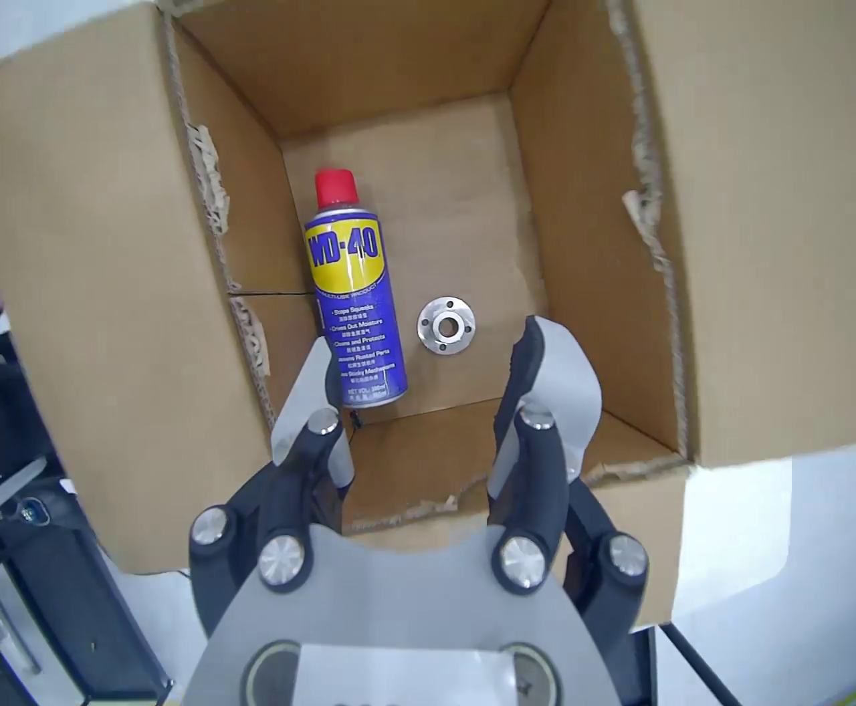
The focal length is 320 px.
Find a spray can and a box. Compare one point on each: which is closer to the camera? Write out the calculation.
Spray can: pixel (346, 251), depth ≈ 24.3 cm
Box: pixel (622, 172), depth ≈ 17.3 cm
Depths: 17.3 < 24.3
Closer: box
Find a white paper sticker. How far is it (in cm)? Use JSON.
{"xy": [331, 675], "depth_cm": 4.3}
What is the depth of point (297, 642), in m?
0.048
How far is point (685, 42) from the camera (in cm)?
13.4
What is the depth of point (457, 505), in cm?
18.5
